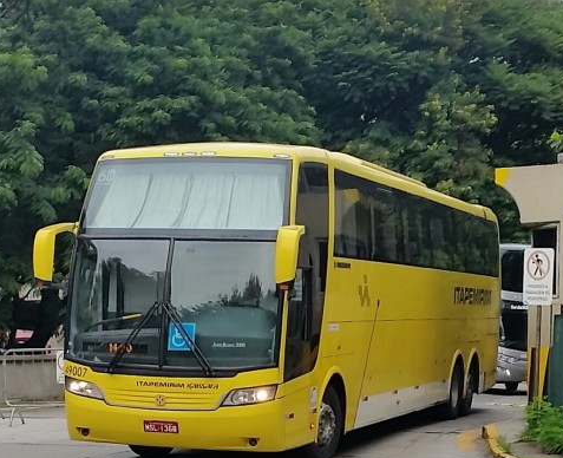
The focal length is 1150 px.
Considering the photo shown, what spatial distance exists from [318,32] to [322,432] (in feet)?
80.8

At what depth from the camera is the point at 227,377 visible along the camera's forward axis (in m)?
12.2

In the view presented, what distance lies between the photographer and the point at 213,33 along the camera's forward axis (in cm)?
3027

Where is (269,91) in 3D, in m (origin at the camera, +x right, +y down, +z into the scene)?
(-0.31, -3.62, 30.13)

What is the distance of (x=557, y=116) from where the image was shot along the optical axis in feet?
116

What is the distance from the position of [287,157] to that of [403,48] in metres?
23.9

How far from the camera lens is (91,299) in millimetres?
12777

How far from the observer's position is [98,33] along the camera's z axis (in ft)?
91.5

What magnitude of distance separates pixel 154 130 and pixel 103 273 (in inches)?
560

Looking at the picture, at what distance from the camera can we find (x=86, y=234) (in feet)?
42.8

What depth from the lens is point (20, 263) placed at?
26.0m

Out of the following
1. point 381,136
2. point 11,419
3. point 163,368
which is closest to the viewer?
point 163,368

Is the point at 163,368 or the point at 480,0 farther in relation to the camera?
the point at 480,0

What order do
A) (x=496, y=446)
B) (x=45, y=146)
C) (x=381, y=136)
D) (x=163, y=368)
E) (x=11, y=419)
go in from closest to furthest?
(x=163, y=368) → (x=496, y=446) → (x=11, y=419) → (x=45, y=146) → (x=381, y=136)

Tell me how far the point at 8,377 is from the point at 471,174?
604 inches

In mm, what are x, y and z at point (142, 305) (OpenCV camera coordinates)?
(-1526, 834, 12516)

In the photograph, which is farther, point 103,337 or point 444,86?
point 444,86

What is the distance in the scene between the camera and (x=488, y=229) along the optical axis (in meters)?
23.3

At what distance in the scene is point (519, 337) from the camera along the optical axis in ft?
102

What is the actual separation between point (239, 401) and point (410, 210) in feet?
20.9

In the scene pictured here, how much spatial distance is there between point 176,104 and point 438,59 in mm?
11439

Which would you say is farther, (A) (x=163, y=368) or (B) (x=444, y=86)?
(B) (x=444, y=86)

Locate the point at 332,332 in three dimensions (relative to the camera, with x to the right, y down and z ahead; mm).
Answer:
(615, 1253, 13905)
